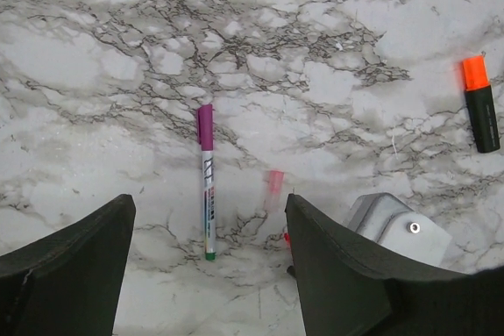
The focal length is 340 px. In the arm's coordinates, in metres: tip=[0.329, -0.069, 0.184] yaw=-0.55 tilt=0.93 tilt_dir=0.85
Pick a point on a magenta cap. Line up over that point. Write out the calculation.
Magenta cap: at (204, 124)
Going straight down, the gripper lands at: (176, 186)
Gap right in the picture ≈ 0.023 m
Gap up in the picture ≈ 0.056 m
Picture right, in the arm's axes = (cos(yaw), sin(yaw)) = (cos(-0.55), sin(-0.55)) = (0.853, -0.523)
Picture up, in the arm's axes = (-sin(yaw), cos(yaw)) = (0.523, 0.853)
Move = gap right × picture right + gap up × picture up = 0.023 × (0.853, -0.523) + 0.056 × (0.523, 0.853) = (0.049, 0.036) m
Target = tip + move = (0.329, -0.069) + (0.049, 0.036) = (0.378, -0.033) m
Distance to move = √(0.049² + 0.036²) = 0.061 m
Already lined up (within 0.02 m)? 0.061 ≥ 0.02, so no
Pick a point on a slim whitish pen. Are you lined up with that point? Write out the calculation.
Slim whitish pen: at (207, 198)
Going straight down, the gripper lands at: (176, 186)
Gap right in the picture ≈ 0.027 m
Gap up in the picture ≈ -0.011 m
Picture right, in the arm's axes = (cos(yaw), sin(yaw)) = (cos(-0.55), sin(-0.55)) = (0.853, -0.523)
Picture up, in the arm's axes = (-sin(yaw), cos(yaw)) = (0.523, 0.853)
Move = gap right × picture right + gap up × picture up = 0.027 × (0.853, -0.523) + (-0.011) × (0.523, 0.853) = (0.017, -0.024) m
Target = tip + move = (0.329, -0.069) + (0.017, -0.024) = (0.346, -0.093) m
Distance to move = √(0.017² + (-0.024)²) = 0.029 m
Lined up (within 0.02 m)? 0.029 ≥ 0.02, so no
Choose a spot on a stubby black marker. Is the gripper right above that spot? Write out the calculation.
Stubby black marker: at (485, 119)
Going straight down, the gripper lands at: (176, 186)
Gap right in the picture ≈ 0.336 m
Gap up in the picture ≈ 0.070 m
Picture right, in the arm's axes = (cos(yaw), sin(yaw)) = (cos(-0.55), sin(-0.55)) = (0.853, -0.523)
Picture up, in the arm's axes = (-sin(yaw), cos(yaw)) = (0.523, 0.853)
Move = gap right × picture right + gap up × picture up = 0.336 × (0.853, -0.523) + 0.070 × (0.523, 0.853) = (0.323, -0.116) m
Target = tip + move = (0.329, -0.069) + (0.323, -0.116) = (0.652, -0.185) m
Distance to move = √(0.323² + (-0.116)²) = 0.343 m
Lined up (within 0.02 m)? 0.343 ≥ 0.02, so no
